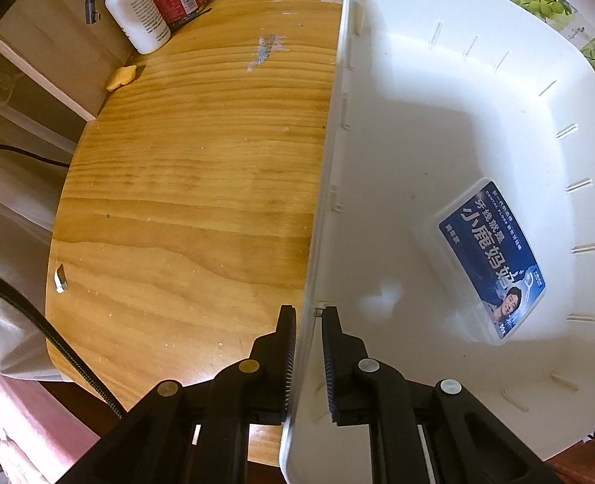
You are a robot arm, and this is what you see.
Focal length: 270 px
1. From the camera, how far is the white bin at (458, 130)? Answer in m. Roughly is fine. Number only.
0.17
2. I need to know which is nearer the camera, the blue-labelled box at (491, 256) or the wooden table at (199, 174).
blue-labelled box
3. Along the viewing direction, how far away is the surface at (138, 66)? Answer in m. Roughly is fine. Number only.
0.28
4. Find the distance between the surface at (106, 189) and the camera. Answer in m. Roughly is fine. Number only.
0.26
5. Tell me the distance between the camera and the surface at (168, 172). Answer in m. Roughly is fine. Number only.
0.25
